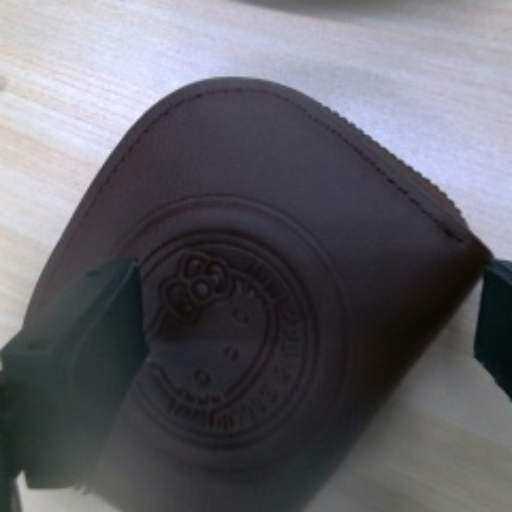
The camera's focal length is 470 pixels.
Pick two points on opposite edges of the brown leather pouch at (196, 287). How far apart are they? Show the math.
Real size ≈ 8.6 cm
Opposite edges: (82, 201), (370, 417)
Size in the image = √((370 - 82)² + (417 - 201)²) = 360 px
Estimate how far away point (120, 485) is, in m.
0.11
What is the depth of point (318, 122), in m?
0.10
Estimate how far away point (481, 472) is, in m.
0.12
